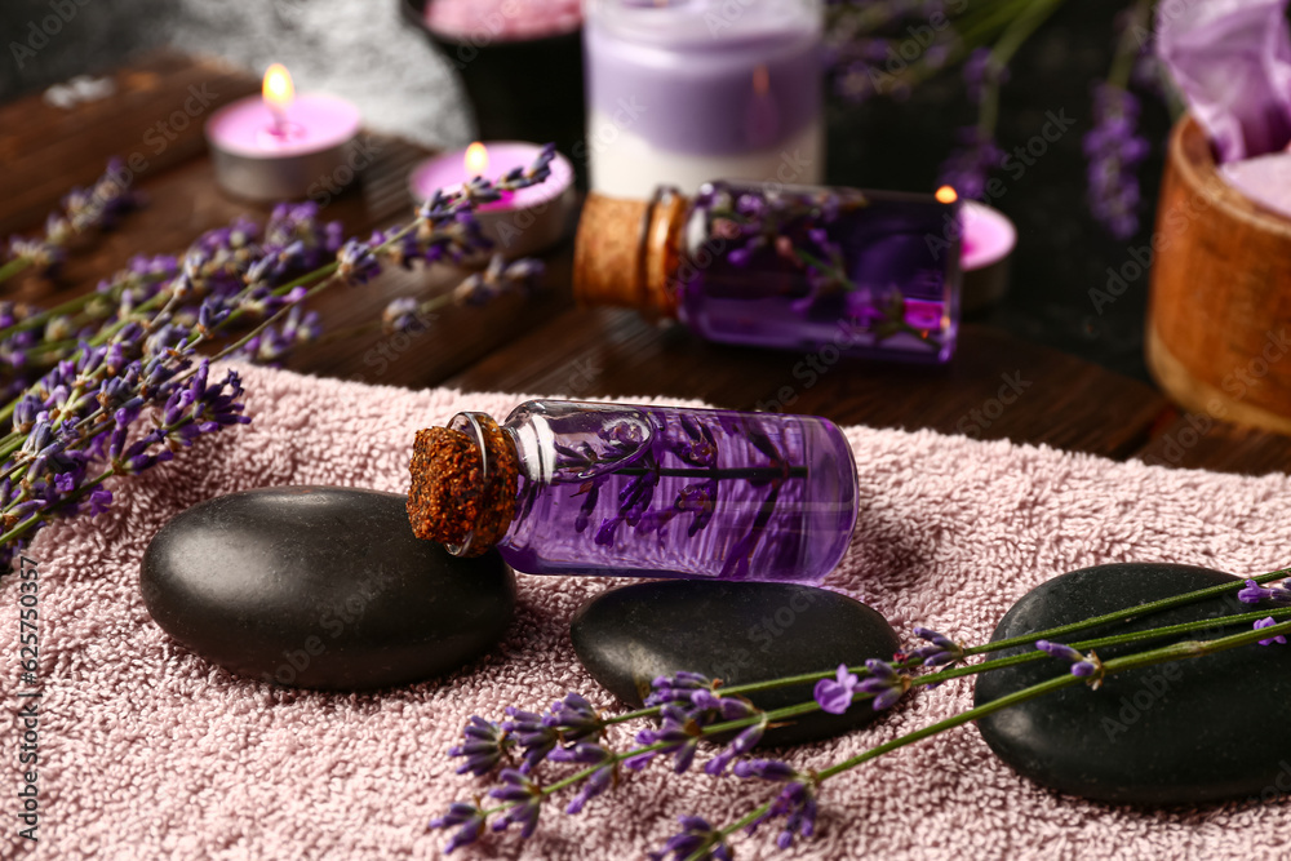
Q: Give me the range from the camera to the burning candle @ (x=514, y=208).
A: 0.460 metres
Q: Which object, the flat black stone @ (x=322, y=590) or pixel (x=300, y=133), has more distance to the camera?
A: Pixel (x=300, y=133)
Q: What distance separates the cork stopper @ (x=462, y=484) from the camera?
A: 0.310 metres
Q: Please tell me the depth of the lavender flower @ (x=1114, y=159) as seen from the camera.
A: 0.522 metres
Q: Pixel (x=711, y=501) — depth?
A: 0.325 metres
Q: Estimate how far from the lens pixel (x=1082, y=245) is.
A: 0.520 metres
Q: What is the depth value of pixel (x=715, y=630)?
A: 0.317 metres
